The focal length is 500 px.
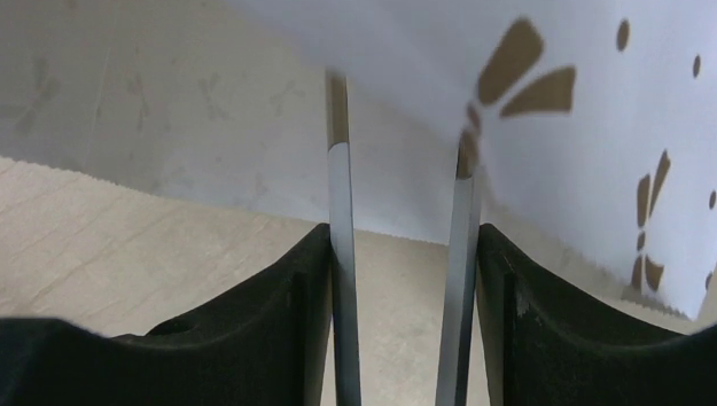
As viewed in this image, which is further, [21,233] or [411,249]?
[21,233]

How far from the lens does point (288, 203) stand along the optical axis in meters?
0.25

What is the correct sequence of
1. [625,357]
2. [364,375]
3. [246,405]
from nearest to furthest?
[625,357] < [246,405] < [364,375]

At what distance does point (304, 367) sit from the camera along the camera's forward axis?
0.340 ft

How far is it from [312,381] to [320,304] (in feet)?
0.06

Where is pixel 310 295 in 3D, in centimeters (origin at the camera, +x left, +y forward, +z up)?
(1.0, 10.9, -2.0)

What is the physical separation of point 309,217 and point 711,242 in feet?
0.63

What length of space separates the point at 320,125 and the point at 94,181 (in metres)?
0.12

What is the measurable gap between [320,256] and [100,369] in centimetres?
7.8

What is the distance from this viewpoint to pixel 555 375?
6.6 cm

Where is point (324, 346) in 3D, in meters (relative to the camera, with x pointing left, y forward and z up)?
(0.008, 0.128, -0.036)

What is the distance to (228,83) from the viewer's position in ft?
0.80

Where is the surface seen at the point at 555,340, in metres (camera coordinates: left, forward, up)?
(-0.027, 0.066, -0.019)

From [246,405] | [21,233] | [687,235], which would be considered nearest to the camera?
[246,405]

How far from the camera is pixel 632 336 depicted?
6.6 cm

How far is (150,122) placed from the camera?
0.26 metres

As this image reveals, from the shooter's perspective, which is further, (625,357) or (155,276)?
(155,276)

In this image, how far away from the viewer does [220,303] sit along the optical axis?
9.2 cm

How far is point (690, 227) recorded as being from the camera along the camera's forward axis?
214 mm

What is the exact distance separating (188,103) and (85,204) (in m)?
0.08

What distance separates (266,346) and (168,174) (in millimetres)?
200

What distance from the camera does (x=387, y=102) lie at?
23.1 cm

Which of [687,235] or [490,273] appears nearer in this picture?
[490,273]
